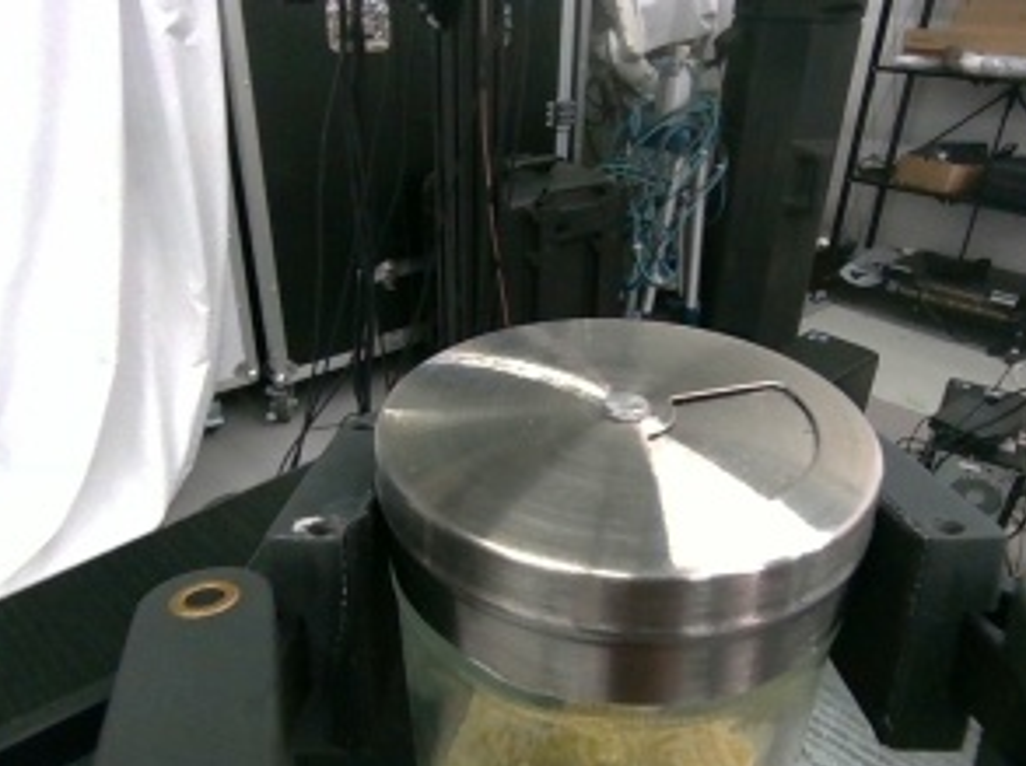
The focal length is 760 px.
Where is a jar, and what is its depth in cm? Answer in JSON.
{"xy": [628, 480], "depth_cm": 7.1}
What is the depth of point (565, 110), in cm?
223.3
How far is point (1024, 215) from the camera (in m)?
2.362
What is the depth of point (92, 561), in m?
0.206
